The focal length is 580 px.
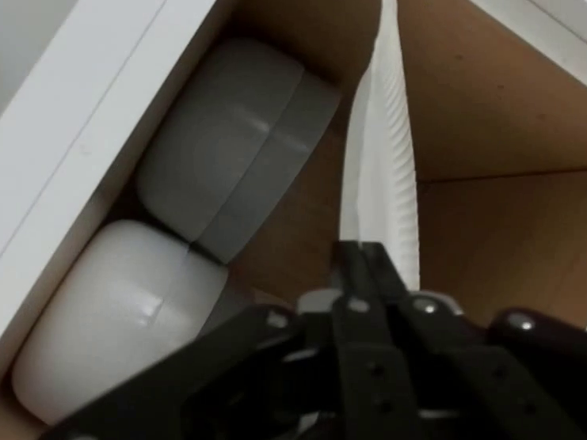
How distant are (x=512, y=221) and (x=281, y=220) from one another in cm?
24.7

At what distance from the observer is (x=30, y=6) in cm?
56.1

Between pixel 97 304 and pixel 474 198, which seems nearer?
pixel 97 304

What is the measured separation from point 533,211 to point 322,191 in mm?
248

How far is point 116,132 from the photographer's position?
0.828 ft

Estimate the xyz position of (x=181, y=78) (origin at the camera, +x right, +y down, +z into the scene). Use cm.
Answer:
(-6.9, -8.7, 35.1)

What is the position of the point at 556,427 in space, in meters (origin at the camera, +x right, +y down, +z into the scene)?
(0.036, 0.029, 0.085)

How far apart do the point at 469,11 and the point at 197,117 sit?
191 mm

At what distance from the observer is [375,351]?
10.3 cm

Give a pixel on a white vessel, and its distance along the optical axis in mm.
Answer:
[117, 320], 389 mm

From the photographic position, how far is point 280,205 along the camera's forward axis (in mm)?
603

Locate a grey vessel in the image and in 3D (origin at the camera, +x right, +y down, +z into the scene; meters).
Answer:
(237, 138), at (-0.039, -0.056, 0.399)

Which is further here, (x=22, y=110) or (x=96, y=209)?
(x=96, y=209)

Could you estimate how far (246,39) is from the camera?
0.43 meters

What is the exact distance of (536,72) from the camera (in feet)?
1.02

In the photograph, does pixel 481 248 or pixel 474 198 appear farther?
pixel 474 198

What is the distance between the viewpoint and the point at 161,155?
0.41 meters

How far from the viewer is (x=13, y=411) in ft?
1.37

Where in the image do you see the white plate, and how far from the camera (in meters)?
(383, 161), 0.182 meters

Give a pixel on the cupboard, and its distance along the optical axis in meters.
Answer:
[86, 138], 0.249 meters

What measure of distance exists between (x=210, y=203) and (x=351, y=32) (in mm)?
150
